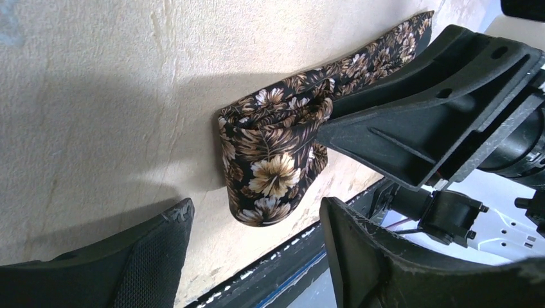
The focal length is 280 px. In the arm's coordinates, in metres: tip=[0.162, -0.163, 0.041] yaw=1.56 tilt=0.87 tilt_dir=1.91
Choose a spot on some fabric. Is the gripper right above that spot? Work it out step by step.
Fabric: at (275, 160)
Spot straight below the gripper: (262, 203)
Gap right in the picture ≈ 0.003 m
Gap up in the picture ≈ 0.030 m
Picture right, in the arm's axes = (cos(yaw), sin(yaw)) = (cos(1.56), sin(1.56)) = (0.011, 1.000)
Picture up, in the arm's axes = (-sin(yaw), cos(yaw)) = (-1.000, 0.011)
Move = gap right × picture right + gap up × picture up = 0.003 × (0.011, 1.000) + 0.030 × (-1.000, 0.011) = (-0.030, 0.003) m
New position = tip + move = (0.162, -0.163) + (-0.030, 0.003) = (0.132, -0.160) m
Length of the move = √((-0.030)² + 0.003²) = 0.030 m
Lined up (within 0.02 m)? 0.030 ≥ 0.02, so no
